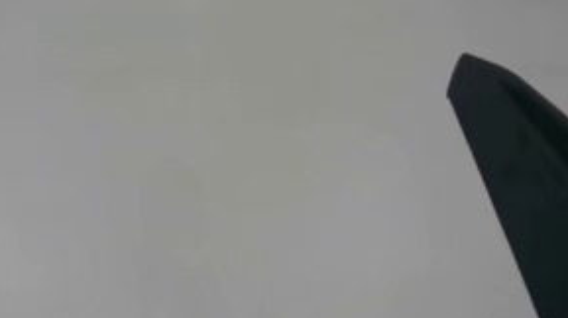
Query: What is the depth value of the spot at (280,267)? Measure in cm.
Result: The spot at (280,267) appears at a camera distance of 26.4 centimeters.
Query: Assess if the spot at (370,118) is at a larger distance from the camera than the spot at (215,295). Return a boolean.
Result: true
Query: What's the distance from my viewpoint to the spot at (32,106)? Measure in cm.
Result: The depth of the spot at (32,106) is 30.4 centimeters.
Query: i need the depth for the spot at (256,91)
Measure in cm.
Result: The z-distance from the camera to the spot at (256,91) is 33.4 centimeters.
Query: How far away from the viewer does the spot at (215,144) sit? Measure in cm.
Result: Looking through the camera, the spot at (215,144) is about 30.4 centimeters away.
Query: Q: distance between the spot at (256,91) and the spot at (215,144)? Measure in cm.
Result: The spot at (256,91) and the spot at (215,144) are 4.5 centimeters apart.
